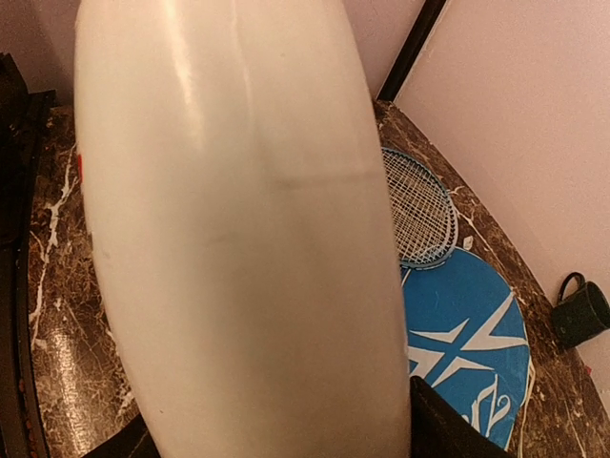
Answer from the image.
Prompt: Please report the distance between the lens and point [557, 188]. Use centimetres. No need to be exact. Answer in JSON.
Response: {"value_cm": 44}

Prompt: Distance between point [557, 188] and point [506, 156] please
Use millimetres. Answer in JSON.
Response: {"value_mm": 119}

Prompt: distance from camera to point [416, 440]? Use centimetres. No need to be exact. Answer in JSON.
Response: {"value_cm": 7}

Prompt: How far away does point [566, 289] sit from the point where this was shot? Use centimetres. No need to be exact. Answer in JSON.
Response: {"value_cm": 44}

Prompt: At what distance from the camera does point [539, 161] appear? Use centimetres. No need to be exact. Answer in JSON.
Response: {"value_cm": 47}

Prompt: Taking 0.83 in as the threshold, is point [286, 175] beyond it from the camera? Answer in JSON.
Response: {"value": true}

